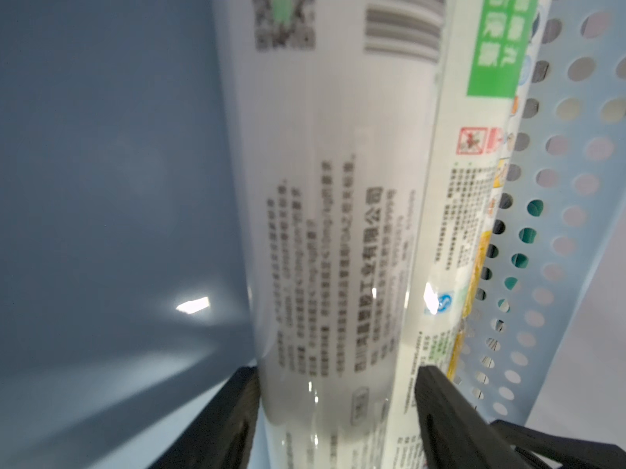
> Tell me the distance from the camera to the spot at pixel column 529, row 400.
0.156m
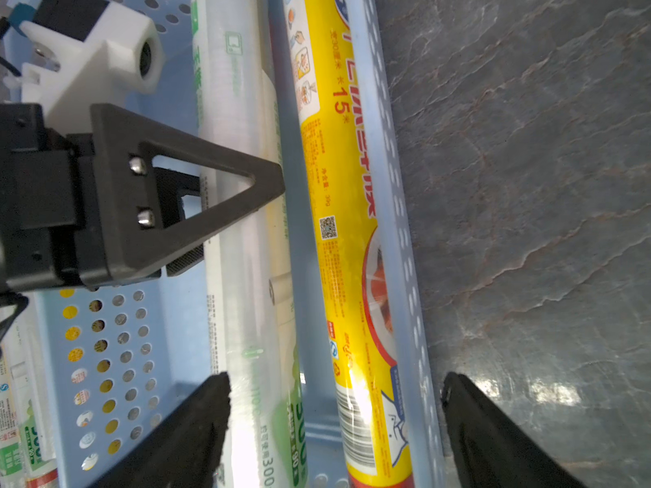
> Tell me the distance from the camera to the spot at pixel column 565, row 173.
0.128m
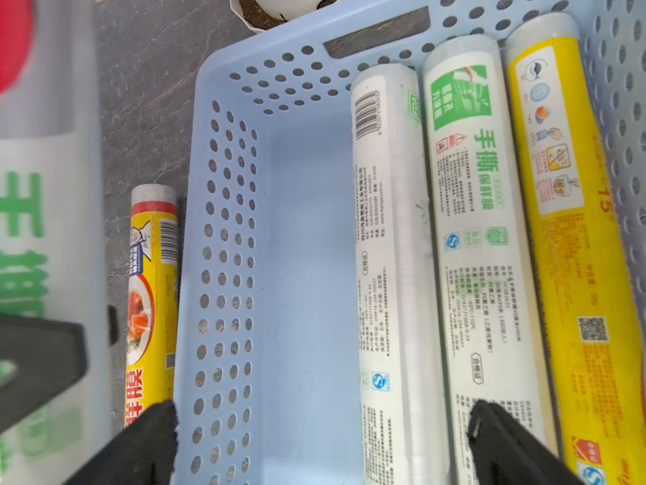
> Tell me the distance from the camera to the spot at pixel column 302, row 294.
0.269m
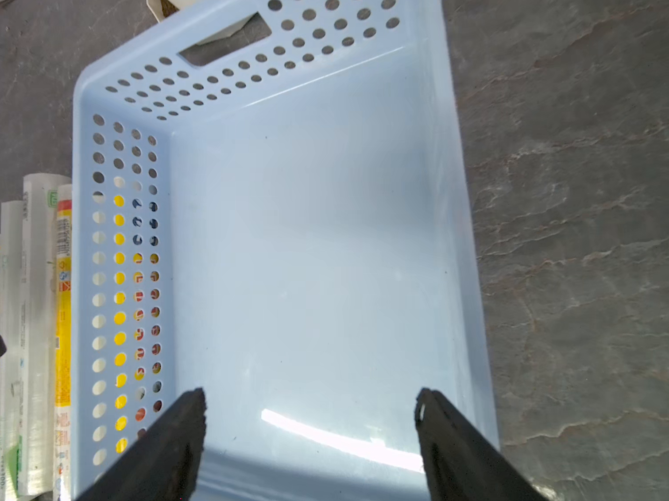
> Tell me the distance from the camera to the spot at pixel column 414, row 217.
0.200m
